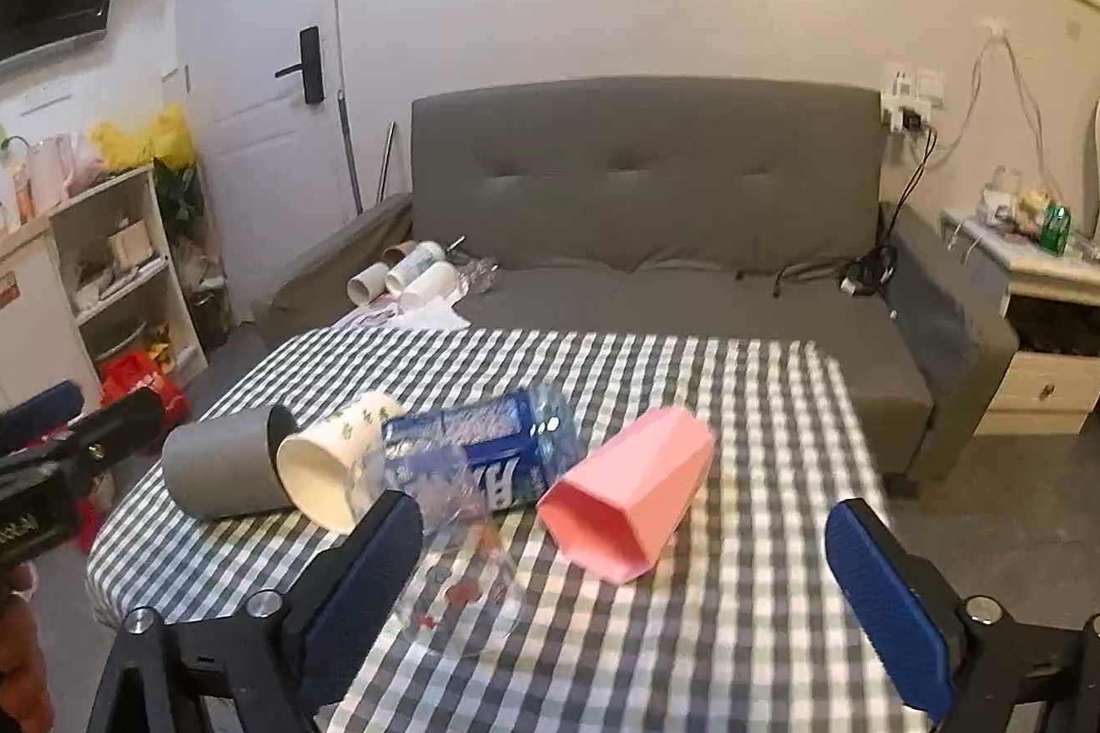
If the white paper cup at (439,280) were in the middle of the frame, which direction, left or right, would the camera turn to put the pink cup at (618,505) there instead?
Right
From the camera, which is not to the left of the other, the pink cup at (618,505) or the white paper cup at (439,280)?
The pink cup
